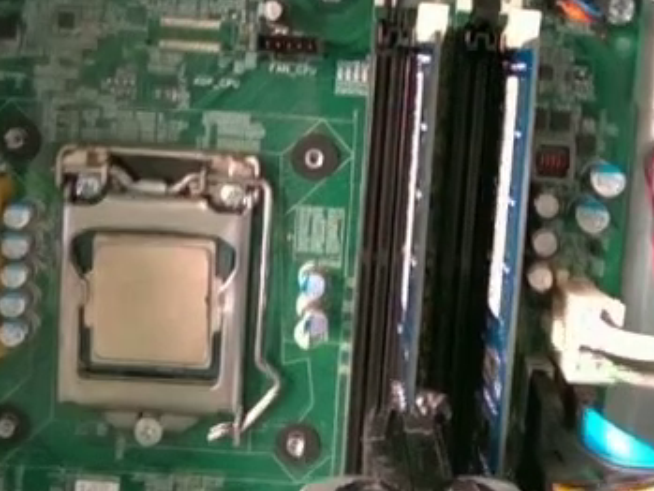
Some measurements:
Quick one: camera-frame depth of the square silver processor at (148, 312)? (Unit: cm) Around 18.5 centimeters
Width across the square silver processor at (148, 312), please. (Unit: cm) Around 3.1 centimeters
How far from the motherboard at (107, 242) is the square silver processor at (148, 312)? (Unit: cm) Around 2.0 centimeters
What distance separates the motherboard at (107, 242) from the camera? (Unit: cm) Around 18.4 centimeters
